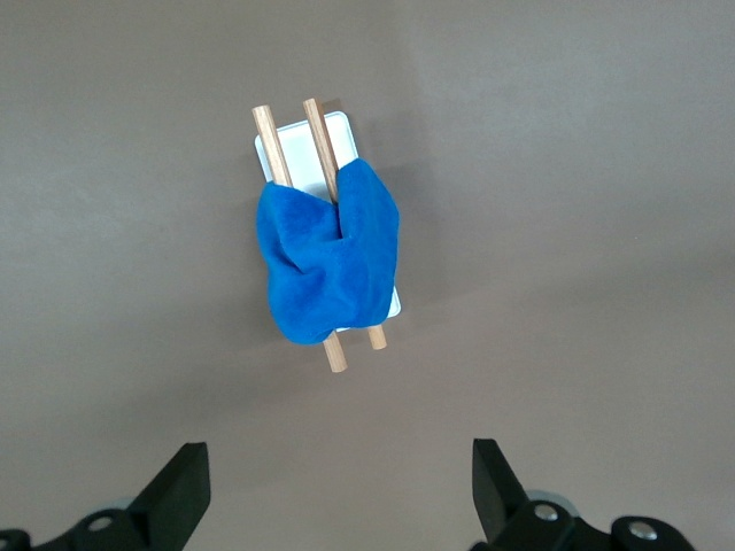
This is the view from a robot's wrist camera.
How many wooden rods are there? There are two wooden rods.
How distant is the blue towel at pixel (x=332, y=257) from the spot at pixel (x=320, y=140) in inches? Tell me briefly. The distance is about 4.6 in.
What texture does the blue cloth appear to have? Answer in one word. Fuzzy
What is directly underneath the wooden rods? A flat white object with rounded corners
